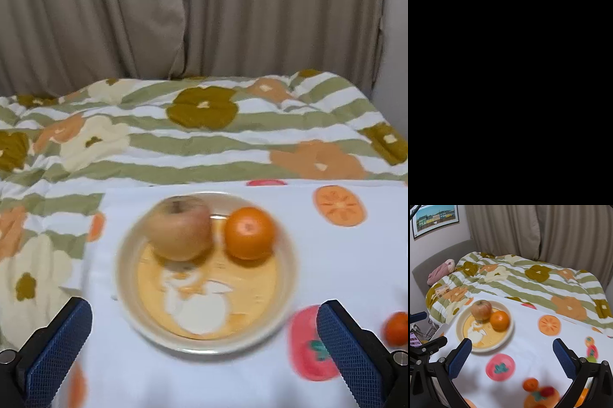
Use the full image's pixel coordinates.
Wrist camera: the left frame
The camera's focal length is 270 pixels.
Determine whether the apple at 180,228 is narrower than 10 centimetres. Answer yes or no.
Yes

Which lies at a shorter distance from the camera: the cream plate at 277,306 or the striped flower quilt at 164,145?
cream plate

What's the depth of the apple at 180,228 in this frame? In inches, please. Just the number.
10.1

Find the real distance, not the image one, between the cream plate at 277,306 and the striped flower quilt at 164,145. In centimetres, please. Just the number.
64.4

